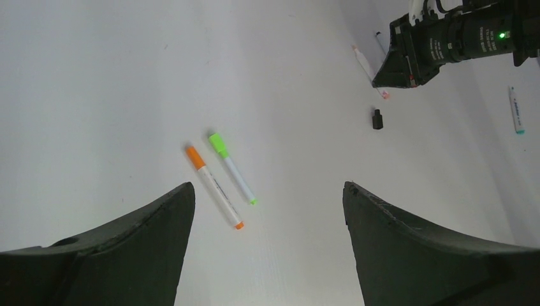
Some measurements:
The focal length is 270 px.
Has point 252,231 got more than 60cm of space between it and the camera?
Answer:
Nope.
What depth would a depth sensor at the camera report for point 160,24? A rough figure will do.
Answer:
39cm.
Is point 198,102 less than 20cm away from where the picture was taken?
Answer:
Nope.
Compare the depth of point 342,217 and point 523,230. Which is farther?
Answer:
Point 523,230.
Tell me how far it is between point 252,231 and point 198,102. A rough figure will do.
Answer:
19cm.
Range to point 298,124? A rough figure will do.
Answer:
42cm.
